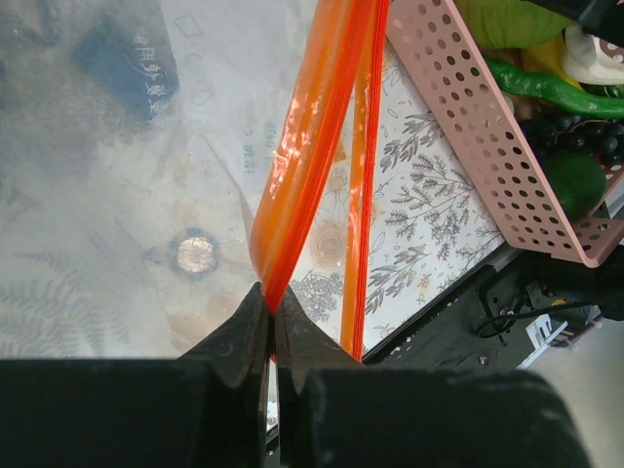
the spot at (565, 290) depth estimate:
44 cm
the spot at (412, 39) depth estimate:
35 cm
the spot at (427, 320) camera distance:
42 cm
